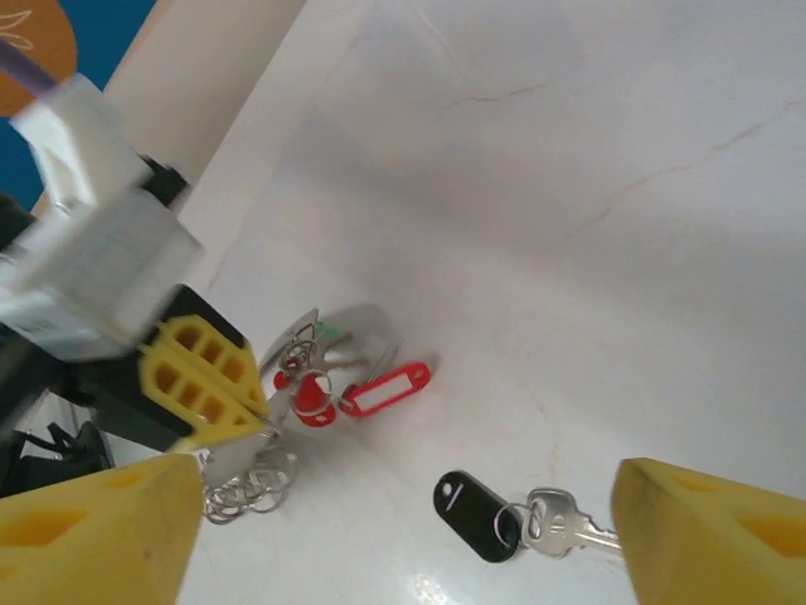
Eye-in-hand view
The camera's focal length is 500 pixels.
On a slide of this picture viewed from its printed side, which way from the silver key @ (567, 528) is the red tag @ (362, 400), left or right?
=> left
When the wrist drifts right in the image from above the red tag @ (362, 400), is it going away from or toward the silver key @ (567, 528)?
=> toward
